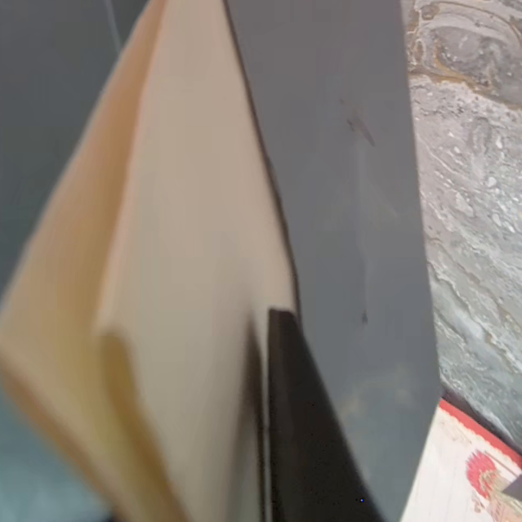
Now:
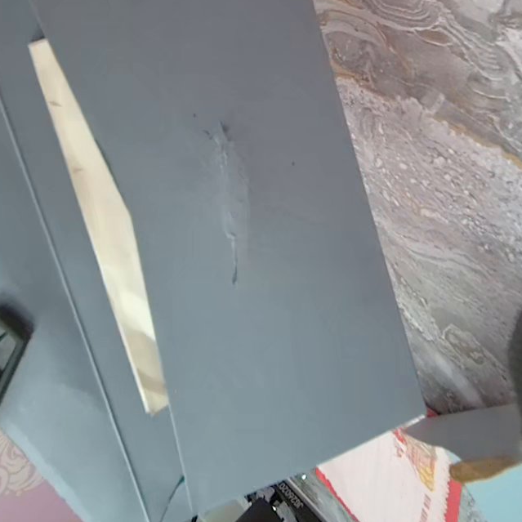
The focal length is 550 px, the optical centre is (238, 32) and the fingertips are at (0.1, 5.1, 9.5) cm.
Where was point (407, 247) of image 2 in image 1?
[521, 280]
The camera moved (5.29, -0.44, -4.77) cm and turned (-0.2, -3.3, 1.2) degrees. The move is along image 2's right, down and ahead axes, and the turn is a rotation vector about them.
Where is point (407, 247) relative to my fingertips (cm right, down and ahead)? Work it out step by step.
Match in image 1: (521, 280)
Lens distortion: small
Without the rotation = (521, 280) rotated by (0.2, 3.3, -1.2) degrees = (567, 279)
Disparity in x = 567 - 407 = 160 px
Pixels from centre = 567 - 238 = 329 px
Depth = (focal length × move right - pixels from centre × move ahead) / disparity = (550 × 5.29 - 329 × (-4.77)) / 160 = (2909.5 - (-1569.33)) / 160 = 4478.83 / 160 = 28.0 cm
Right of the camera ≈ 8.6 cm
Down from the camera ≈ 10.2 cm
Offset = (right, down, depth) - fingertips = (8.6, 10.2, 28.0) - (0.1, 5.1, 9.5) = (8.5, 5.1, 18.5) cm
Is that point where the fingertips would close? no
